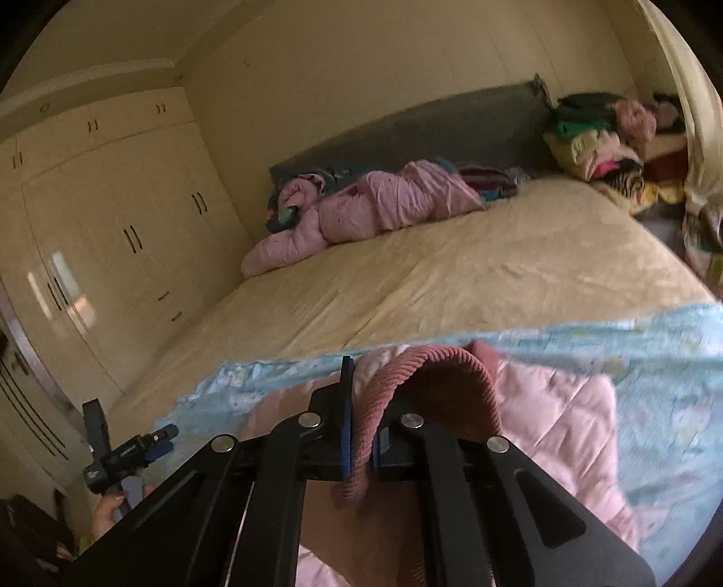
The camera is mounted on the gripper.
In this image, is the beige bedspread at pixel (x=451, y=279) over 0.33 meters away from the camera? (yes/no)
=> Yes.
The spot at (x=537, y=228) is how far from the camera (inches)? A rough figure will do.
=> Its depth is about 30 inches.
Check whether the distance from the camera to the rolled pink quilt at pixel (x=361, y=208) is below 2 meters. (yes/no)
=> Yes.
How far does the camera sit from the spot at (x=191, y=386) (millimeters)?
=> It's roughly 731 millimeters from the lens.
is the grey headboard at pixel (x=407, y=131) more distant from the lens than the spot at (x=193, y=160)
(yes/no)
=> No.
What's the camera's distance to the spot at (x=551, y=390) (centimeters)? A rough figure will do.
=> 28 centimeters.
